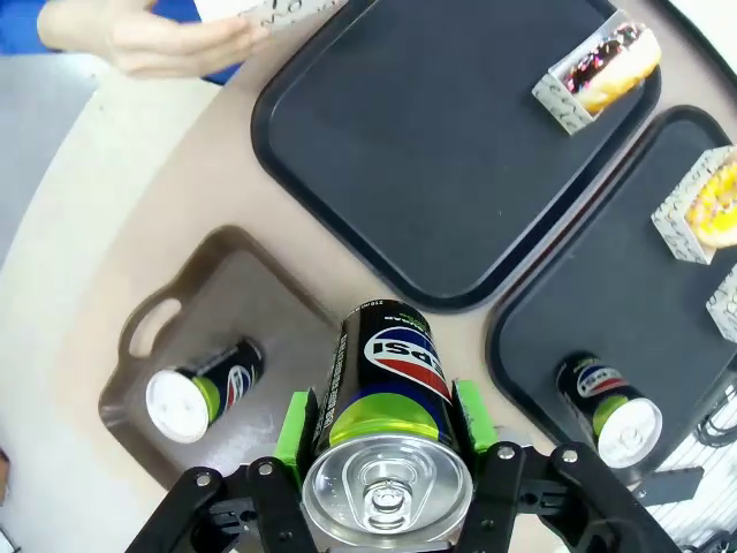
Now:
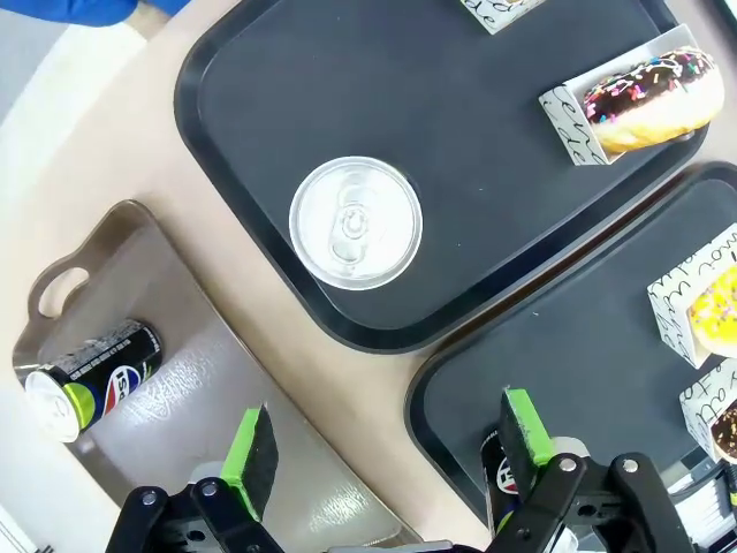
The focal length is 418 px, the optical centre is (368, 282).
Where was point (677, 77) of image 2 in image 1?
[621, 44]
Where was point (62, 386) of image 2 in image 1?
[192, 380]
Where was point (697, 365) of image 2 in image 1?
[708, 262]
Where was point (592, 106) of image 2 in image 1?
[571, 82]
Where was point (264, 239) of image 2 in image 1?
[345, 238]
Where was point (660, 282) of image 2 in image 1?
[659, 209]
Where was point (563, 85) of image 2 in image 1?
[548, 73]
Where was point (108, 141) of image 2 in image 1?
[189, 185]
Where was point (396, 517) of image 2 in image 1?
hidden
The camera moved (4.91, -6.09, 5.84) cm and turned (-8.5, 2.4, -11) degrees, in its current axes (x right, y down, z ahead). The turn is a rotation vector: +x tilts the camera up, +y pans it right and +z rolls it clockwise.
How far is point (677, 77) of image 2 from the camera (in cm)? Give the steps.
In image 1: (621, 44)
Lens distortion: too large to triangulate
Estimated depth ~ 14.0 cm
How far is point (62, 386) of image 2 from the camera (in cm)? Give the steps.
In image 1: (192, 380)
Lens distortion: too large to triangulate
Estimated depth ~ 19.9 cm
